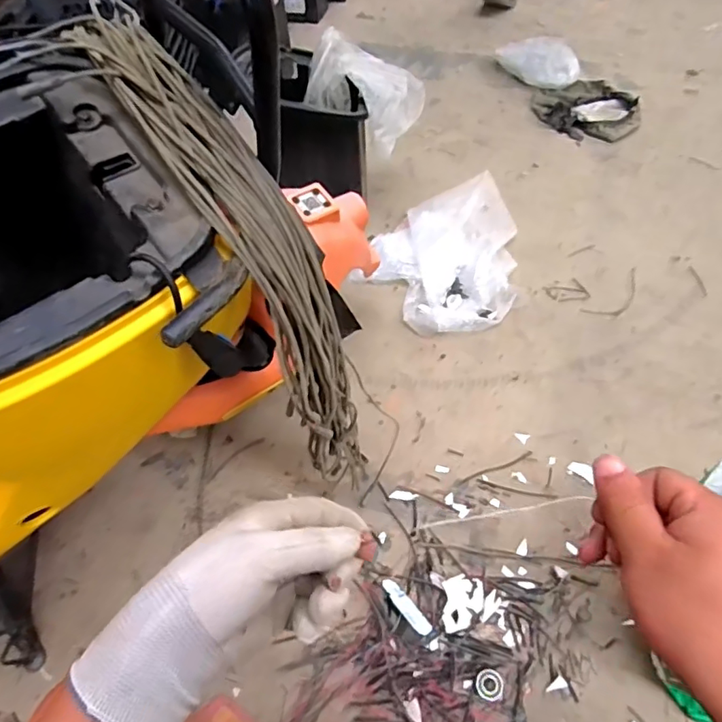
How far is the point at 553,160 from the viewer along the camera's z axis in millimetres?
1453

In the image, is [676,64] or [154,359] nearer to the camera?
[154,359]

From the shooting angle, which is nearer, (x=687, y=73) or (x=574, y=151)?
(x=574, y=151)

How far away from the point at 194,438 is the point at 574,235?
0.95m

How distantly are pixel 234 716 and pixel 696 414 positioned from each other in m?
0.88

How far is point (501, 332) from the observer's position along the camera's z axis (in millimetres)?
1084

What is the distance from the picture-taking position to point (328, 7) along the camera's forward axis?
217.8 cm

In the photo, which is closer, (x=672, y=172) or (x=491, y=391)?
(x=491, y=391)

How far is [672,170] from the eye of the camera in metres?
1.41

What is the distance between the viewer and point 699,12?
6.492 ft

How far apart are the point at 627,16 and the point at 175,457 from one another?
2203mm

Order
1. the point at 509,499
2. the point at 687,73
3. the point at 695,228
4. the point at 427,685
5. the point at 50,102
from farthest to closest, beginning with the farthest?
the point at 687,73 → the point at 695,228 → the point at 509,499 → the point at 427,685 → the point at 50,102

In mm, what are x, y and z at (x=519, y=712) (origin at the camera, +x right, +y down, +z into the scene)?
(202, 450, 692)

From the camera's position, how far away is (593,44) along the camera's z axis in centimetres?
187.9

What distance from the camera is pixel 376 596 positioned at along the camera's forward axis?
2.564 feet

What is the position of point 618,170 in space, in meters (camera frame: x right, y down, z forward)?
(0.674, -0.500, 1.419)

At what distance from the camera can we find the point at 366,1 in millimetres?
2248

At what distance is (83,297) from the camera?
411 mm

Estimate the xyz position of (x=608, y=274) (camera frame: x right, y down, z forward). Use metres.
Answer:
(0.538, -0.187, 1.179)

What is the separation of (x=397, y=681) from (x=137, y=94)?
0.74 meters

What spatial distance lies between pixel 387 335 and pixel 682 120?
1.15 metres

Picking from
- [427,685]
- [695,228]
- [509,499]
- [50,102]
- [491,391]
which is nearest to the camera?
[50,102]

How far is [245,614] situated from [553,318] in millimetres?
966
